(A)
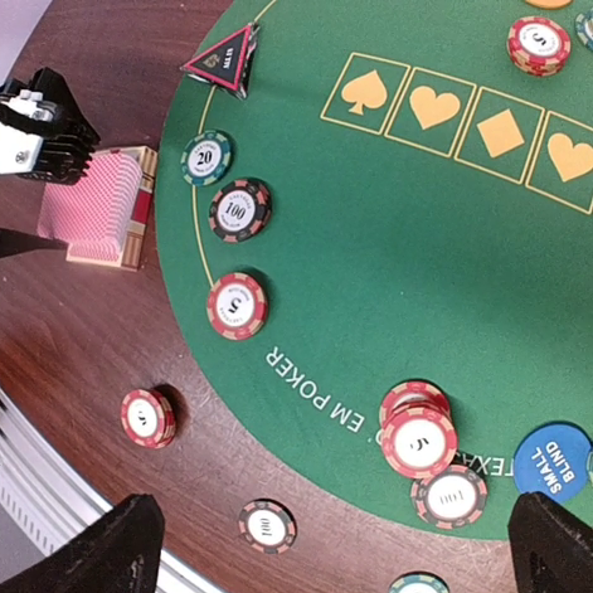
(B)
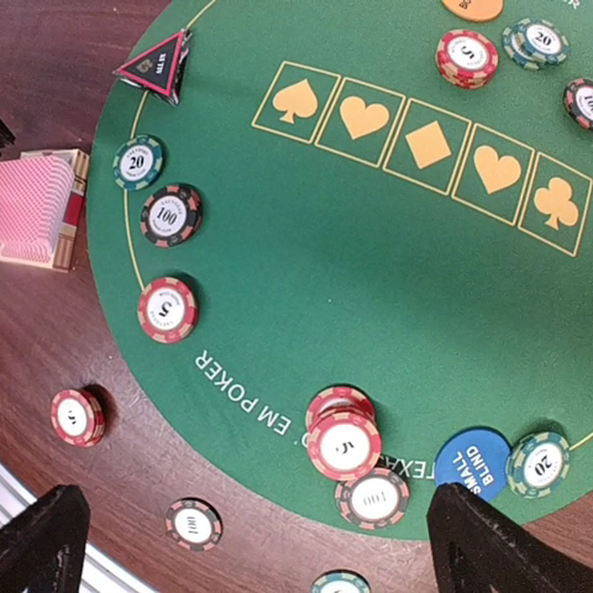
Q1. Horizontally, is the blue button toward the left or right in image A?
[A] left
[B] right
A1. B

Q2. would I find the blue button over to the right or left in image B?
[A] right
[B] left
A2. A

